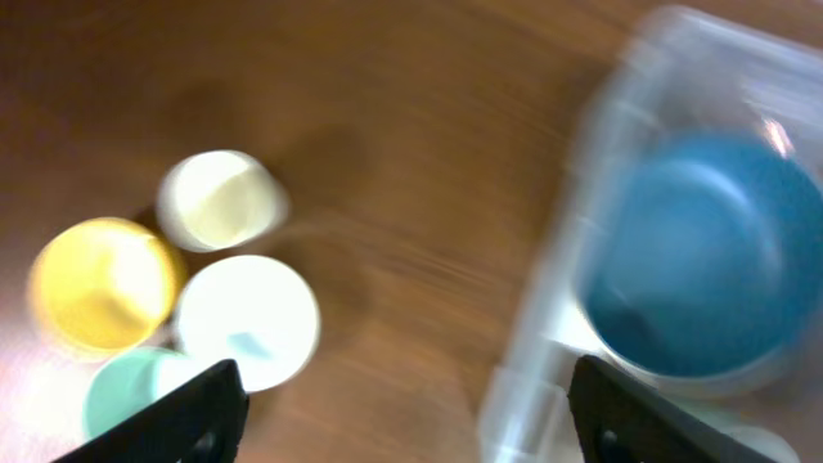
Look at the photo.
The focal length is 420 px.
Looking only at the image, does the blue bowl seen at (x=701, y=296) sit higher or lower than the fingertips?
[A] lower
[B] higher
B

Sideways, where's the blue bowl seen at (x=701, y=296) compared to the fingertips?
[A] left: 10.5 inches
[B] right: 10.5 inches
B

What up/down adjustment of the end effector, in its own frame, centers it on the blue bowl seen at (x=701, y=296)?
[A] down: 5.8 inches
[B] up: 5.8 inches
A

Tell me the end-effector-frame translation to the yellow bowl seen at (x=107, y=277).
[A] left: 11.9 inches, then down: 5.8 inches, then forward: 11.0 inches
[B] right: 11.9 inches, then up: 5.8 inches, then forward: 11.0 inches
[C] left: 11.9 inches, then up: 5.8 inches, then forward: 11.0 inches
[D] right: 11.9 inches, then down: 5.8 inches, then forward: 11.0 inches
A

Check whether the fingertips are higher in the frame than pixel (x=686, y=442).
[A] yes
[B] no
A

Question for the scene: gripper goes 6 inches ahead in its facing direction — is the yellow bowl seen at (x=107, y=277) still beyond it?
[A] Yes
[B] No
A

